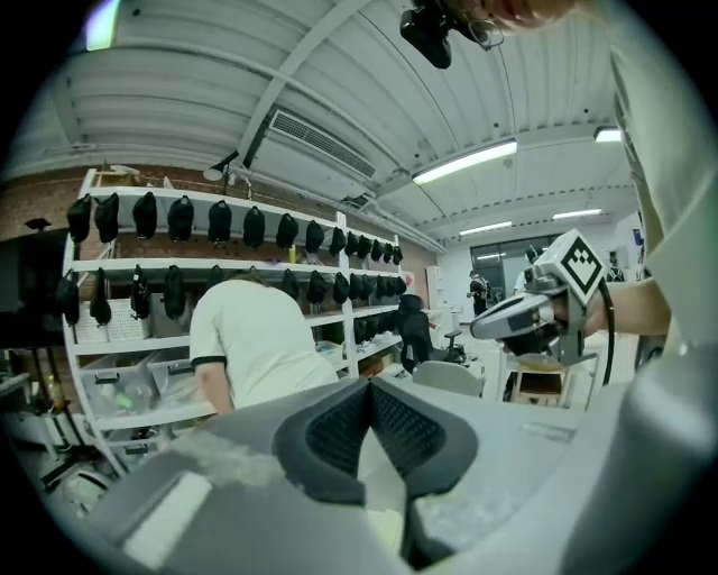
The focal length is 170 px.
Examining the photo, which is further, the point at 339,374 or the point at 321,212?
the point at 321,212

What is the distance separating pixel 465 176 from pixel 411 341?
254.3 centimetres

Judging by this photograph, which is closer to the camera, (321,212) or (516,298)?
(516,298)

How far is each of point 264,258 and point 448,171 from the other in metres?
2.167

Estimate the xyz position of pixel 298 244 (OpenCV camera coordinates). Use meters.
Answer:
(-0.668, -0.491, 1.642)

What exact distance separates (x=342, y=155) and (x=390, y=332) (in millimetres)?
2162

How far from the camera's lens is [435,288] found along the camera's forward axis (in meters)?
4.440

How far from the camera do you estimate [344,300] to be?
1447mm

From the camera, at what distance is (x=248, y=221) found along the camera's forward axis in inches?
34.83

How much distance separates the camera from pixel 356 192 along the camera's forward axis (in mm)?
2024

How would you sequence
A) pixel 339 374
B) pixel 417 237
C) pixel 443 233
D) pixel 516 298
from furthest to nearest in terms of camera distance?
pixel 443 233 > pixel 417 237 > pixel 339 374 > pixel 516 298

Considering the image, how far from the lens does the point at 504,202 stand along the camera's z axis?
265.6cm

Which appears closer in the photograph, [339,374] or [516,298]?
[516,298]

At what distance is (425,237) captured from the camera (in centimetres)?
376.6

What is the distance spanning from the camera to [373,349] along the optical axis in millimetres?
1726

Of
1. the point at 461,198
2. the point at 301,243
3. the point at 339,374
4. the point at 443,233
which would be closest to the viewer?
the point at 339,374

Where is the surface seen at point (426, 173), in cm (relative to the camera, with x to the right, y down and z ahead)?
(68.9, -130.8, 158.5)

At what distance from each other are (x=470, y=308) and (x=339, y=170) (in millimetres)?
4946

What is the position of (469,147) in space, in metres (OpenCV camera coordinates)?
(1.256, -1.727, 1.464)

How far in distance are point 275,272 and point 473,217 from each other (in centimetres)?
386.8

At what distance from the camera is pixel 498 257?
4240 mm

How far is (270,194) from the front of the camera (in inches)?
64.08

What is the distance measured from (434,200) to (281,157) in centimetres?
265.1
